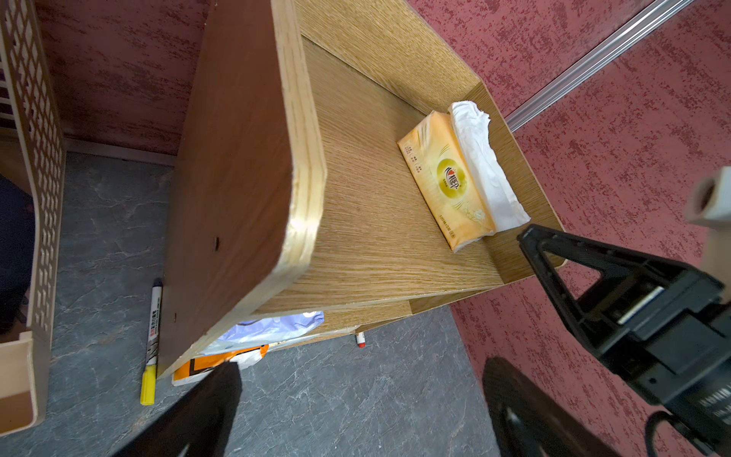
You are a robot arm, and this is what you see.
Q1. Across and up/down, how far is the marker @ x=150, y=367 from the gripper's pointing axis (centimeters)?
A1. left: 26.2, down: 20.0

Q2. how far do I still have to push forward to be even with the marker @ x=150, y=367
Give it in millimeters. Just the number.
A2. 147

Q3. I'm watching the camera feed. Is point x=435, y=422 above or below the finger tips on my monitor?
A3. Below

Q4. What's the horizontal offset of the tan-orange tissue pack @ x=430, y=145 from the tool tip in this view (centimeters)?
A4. right: 6.8

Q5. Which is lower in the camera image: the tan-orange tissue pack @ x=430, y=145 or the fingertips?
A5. The fingertips

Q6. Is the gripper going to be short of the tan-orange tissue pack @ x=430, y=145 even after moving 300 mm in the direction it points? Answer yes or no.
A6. No

